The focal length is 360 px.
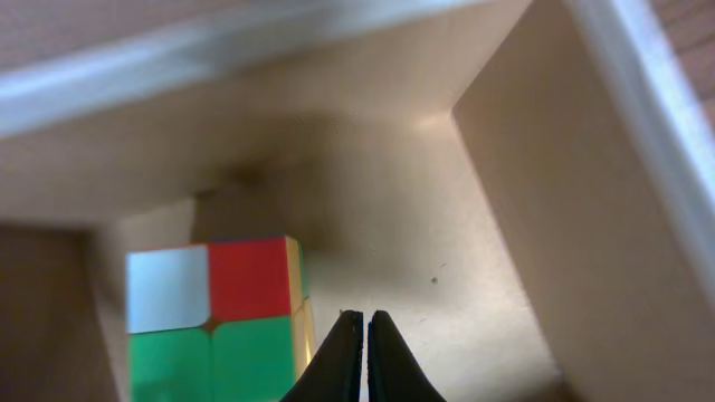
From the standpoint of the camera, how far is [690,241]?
7.6cm

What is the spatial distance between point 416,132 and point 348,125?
4.0 centimetres

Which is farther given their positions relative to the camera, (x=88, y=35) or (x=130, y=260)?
(x=88, y=35)

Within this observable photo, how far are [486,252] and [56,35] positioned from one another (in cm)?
22.7

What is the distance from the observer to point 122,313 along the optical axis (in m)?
0.151

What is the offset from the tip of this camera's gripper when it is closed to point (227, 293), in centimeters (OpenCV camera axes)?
(-3.8, -0.7, 1.2)

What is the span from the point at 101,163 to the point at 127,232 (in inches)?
2.35

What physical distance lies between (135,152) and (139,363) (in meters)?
0.061

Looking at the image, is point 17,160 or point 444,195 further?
point 444,195

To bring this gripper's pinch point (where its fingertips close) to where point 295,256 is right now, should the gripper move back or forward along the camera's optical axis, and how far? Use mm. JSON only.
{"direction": "forward", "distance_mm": 36}

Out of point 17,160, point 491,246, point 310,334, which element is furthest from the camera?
point 491,246

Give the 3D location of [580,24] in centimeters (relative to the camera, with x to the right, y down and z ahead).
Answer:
(5.5, -4.4, 9.0)

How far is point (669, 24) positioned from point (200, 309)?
0.258 m

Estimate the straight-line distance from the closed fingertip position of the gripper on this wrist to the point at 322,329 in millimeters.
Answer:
66

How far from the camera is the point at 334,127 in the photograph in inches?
5.60

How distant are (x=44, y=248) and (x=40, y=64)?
94mm

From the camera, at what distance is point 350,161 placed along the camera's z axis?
0.167 m

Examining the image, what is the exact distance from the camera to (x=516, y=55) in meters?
0.114

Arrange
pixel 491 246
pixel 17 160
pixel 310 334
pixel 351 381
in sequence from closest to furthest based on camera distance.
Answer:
1. pixel 351 381
2. pixel 17 160
3. pixel 310 334
4. pixel 491 246

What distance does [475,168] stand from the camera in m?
0.168

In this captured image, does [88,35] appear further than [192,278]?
Yes

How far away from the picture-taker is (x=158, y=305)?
10.6 centimetres

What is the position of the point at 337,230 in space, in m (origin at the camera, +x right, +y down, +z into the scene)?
(-0.010, 0.013, 0.162)

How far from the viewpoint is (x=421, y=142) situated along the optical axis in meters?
0.170

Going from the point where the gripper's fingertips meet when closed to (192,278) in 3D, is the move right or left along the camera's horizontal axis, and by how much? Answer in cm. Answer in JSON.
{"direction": "left", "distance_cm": 4.9}

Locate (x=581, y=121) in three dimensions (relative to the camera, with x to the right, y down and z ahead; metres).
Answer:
(0.061, -0.022, 0.099)

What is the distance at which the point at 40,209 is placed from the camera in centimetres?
12.3
